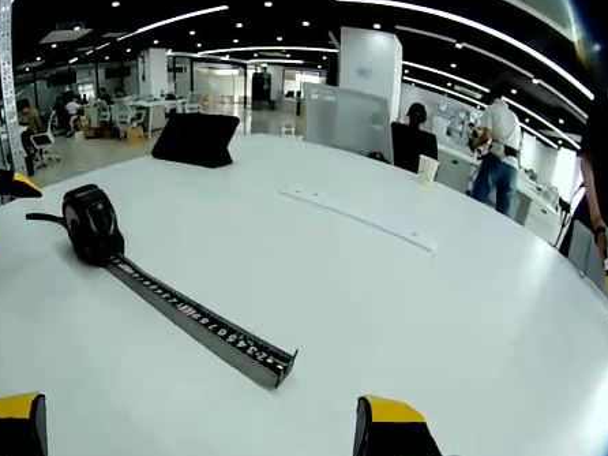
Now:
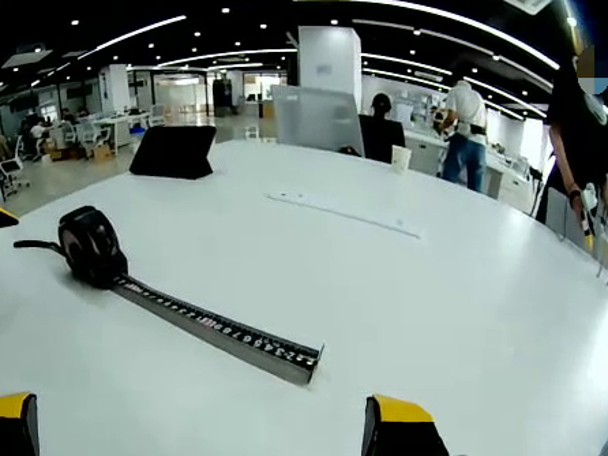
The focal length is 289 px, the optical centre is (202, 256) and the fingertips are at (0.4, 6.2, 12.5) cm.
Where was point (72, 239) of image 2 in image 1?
[73, 215]
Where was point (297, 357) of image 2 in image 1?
[268, 358]
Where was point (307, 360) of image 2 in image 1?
[277, 364]
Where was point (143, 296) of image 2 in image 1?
[133, 278]
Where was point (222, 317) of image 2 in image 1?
[203, 307]
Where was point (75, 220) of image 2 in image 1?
[76, 197]
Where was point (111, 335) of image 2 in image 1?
[99, 314]
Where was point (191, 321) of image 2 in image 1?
[172, 308]
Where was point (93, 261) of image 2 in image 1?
[90, 238]
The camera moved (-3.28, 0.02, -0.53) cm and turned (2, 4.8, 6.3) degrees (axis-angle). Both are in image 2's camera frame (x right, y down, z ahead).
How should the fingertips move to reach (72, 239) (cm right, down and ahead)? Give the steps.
Match in image 1: (73, 215)
Lens distortion: small
With the camera's turn undone = (73, 215) rotated by (-2, -4.8, -6.3) degrees = (40, 240)
Shift in x = 40 - 72 = -32 px
Pixels from centre = 40 - 202 = -162 px
Depth = (focal length × move right - pixels from centre × move ahead) / shift = (289 × (-3.28) - (-162) × (-0.53)) / (-32) = (-947.92 - 85.86) / (-32) = -1033.78 / (-32) = 32.3 cm
Right of the camera ≈ -15.6 cm
Down from the camera ≈ -2.1 cm
From the fingertips = (right, down, depth) - fingertips = (-15.6, -2.1, 32.3) - (0.4, 6.2, 12.5) = (-16.0, -8.3, 19.8) cm
Would closing now pinch that exact spot? no
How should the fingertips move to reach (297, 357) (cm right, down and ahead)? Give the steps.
Match in image 1: (268, 358)
Lens distortion: too large to triangulate
Depth by eye ≈ 21.0 cm
Right of the camera ≈ 7.5 cm
Down from the camera ≈ 7.9 cm
From the fingertips = (right, down, depth) - fingertips = (7.5, 7.9, 21.0) - (0.4, 6.2, 12.5) = (7.1, 1.7, 8.5) cm
Would closing now pinch that exact spot? no
